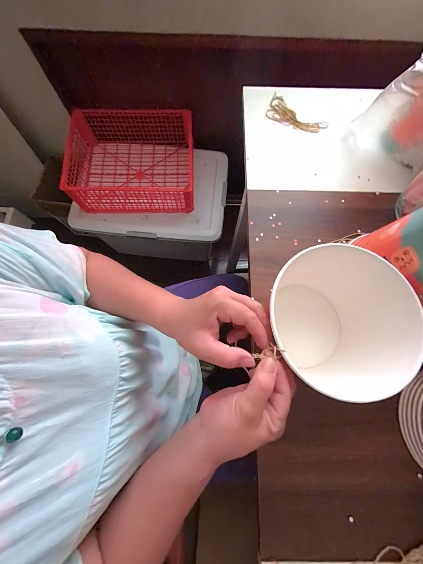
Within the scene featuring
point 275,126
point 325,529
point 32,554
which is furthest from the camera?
point 275,126

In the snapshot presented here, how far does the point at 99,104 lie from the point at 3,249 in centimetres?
87.4

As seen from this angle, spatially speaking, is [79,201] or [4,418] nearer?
[4,418]

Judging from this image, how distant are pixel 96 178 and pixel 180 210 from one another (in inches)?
14.49

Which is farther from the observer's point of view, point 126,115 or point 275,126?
point 126,115

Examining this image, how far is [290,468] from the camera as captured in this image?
12.27 inches

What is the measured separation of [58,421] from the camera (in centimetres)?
19.8

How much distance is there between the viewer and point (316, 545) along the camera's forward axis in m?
0.29

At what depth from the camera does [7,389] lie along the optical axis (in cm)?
17.2

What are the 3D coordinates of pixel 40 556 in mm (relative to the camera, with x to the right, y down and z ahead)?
(-127, 205, 163)

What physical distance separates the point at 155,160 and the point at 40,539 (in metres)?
1.07

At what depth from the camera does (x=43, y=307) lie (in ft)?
0.70

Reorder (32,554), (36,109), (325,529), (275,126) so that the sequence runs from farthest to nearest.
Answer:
(36,109) → (275,126) → (325,529) → (32,554)

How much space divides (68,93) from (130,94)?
21.9cm

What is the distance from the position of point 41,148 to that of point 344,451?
1.31 m

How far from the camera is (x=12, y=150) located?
2.815 ft

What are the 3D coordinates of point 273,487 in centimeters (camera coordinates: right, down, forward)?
(8.7, 28.7, 30.5)

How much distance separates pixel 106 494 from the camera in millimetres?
212

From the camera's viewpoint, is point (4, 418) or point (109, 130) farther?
point (109, 130)

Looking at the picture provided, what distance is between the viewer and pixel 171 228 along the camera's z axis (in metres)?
0.87

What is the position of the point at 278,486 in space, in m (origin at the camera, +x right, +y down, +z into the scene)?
(0.094, 0.285, 0.305)

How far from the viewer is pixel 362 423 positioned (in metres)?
0.33

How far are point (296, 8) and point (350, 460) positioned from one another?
0.99m
